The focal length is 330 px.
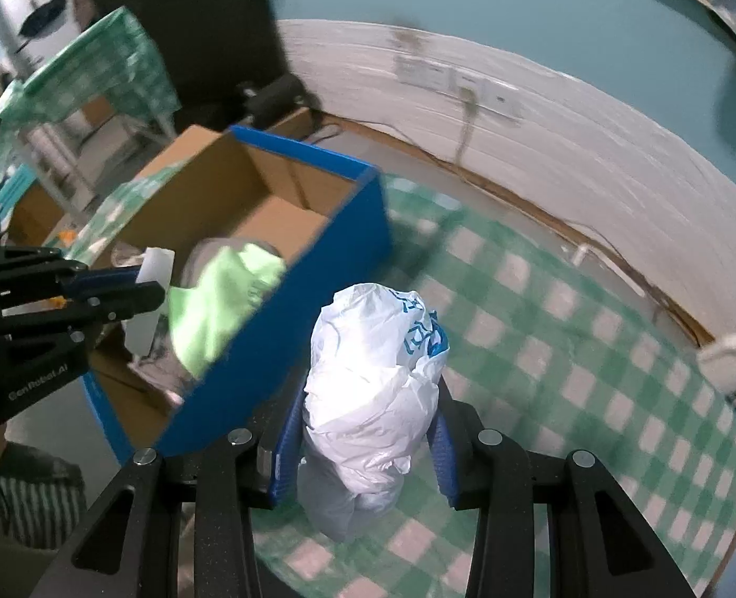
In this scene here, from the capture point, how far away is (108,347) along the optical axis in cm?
27.7

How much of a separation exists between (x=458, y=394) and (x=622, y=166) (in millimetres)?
618

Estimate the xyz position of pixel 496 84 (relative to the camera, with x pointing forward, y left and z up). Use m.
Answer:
(0.563, -0.286, 0.472)

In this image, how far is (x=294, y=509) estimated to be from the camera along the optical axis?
0.23 m

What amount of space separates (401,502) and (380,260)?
231 mm

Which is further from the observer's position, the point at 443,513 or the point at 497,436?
the point at 443,513

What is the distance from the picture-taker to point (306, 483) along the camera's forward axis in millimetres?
98

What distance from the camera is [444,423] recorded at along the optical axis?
0.279 feet

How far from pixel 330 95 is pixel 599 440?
114.6 cm

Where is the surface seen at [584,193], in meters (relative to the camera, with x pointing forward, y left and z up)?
(0.613, -0.510, 0.247)

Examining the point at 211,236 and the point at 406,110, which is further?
the point at 406,110

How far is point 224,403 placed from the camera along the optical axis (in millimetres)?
214

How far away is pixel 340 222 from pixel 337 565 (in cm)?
28.4

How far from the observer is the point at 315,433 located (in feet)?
0.29

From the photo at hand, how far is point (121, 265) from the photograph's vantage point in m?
0.28

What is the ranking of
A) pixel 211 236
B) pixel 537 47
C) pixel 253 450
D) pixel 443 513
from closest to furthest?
1. pixel 253 450
2. pixel 443 513
3. pixel 211 236
4. pixel 537 47

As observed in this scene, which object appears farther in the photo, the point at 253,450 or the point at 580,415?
the point at 580,415

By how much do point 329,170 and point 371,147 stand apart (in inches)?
30.87

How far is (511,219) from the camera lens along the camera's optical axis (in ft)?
2.58

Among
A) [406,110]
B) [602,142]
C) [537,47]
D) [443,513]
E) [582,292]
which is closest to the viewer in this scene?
[443,513]

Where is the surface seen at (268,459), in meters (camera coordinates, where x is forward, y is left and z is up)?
(0.070, 0.024, -0.039)

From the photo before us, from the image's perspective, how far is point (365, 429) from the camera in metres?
0.08

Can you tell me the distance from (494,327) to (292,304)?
0.18 metres
